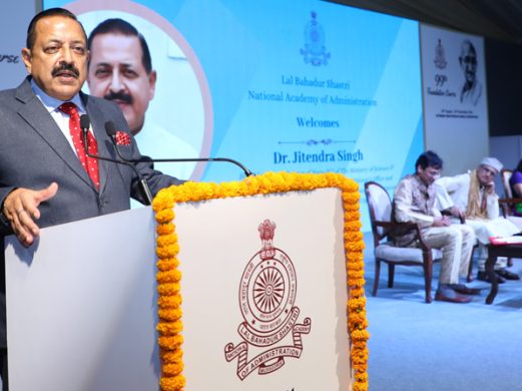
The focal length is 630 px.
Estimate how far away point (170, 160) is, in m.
1.388
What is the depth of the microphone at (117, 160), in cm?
133.8
